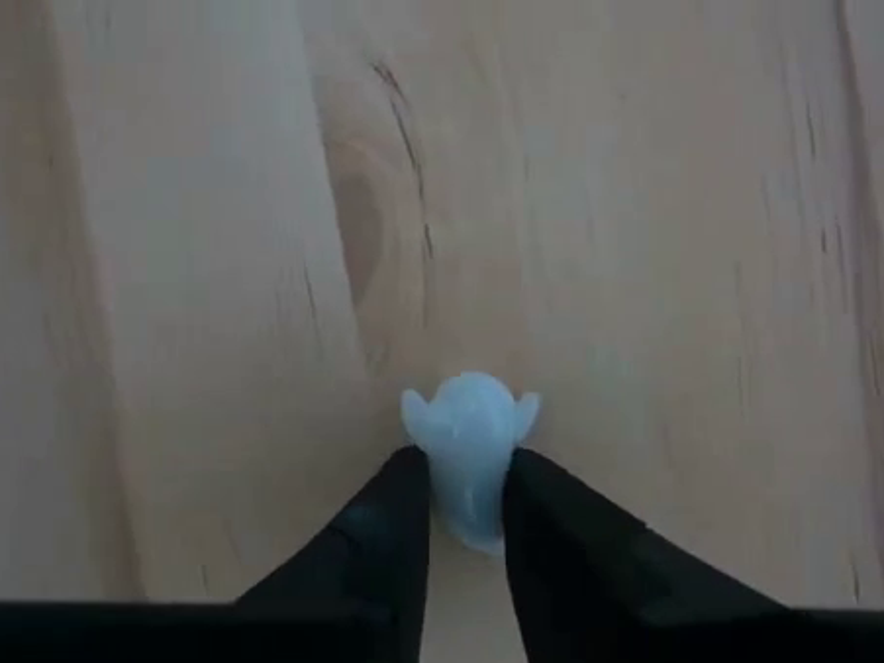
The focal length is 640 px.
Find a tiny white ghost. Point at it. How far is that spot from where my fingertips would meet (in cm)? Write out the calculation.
Where the fingertips would meet: pixel (467, 462), depth ~ 10.9 cm
Tiny white ghost: pixel (469, 428), depth ~ 10.3 cm
Ahead = object depth - fingertip depth = 10.3 - 10.9 = -0.6 cm
Right of the fingertips ~ 0.0 cm
Down from the fingertips ~ -0.7 cm
Distance = sqrt(ahead**2 + right**2 + down**2) = sqrt((-0.6)**2 + 0.0**2 + (-0.7)**2) = 0.9 cm
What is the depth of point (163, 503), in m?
0.107
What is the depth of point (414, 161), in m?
0.106
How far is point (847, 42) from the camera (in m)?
0.107
